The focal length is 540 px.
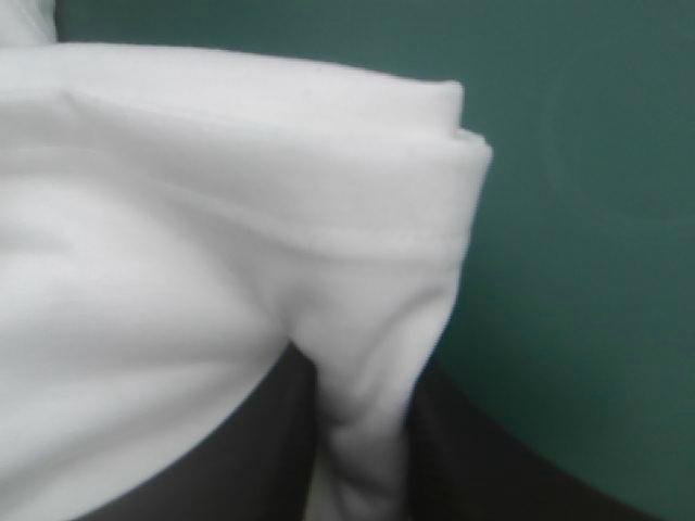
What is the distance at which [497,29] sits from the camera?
17.4cm

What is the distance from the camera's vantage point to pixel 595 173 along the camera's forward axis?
0.539 ft

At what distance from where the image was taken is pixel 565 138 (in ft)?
0.548

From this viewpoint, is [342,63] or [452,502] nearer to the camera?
[452,502]

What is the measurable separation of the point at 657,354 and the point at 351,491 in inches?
4.00

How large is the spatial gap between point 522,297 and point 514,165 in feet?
0.136

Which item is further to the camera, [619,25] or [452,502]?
[619,25]

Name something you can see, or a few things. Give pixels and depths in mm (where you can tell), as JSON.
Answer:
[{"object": "teal-green cover", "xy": [586, 216], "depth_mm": 163}, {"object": "T-shirt", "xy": [218, 216]}]

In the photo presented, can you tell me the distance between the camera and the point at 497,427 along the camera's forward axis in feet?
0.272

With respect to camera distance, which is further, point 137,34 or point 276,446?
point 137,34

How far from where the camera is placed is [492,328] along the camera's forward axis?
0.543 ft

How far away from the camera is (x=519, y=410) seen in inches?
6.37

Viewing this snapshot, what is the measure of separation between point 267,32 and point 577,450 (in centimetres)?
16.8

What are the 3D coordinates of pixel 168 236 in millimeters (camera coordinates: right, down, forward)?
(-41, 0, 125)

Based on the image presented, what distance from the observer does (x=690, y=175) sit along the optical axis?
0.159m

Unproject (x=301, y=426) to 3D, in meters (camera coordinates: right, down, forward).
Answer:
(-0.008, 0.033, 0.092)

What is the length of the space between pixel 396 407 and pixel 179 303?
55mm

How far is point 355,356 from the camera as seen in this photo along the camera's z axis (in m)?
0.101
